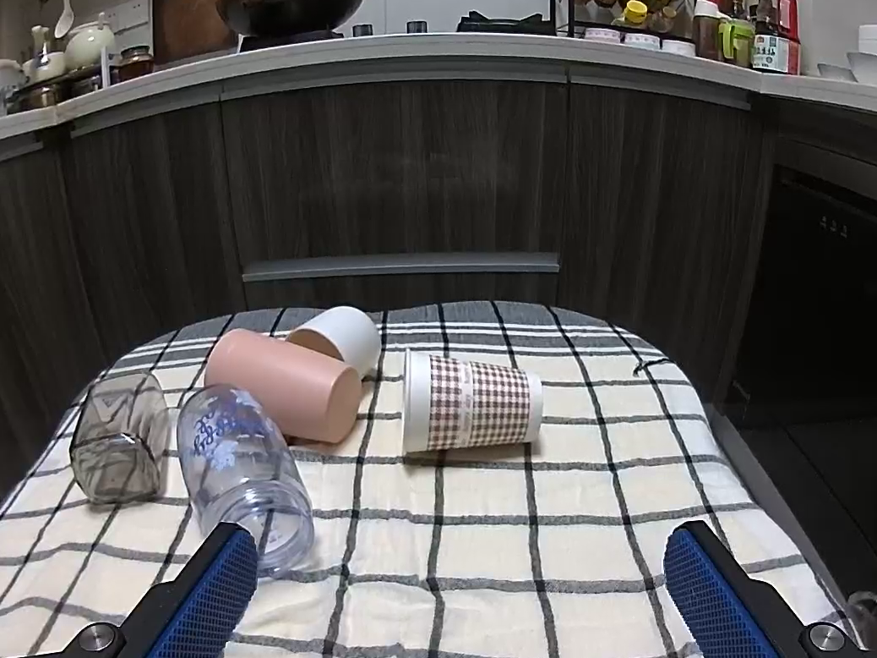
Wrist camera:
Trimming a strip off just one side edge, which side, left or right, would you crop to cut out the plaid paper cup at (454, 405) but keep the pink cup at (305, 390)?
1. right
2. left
1
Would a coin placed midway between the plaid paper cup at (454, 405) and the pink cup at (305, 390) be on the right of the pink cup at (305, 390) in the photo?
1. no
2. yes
2
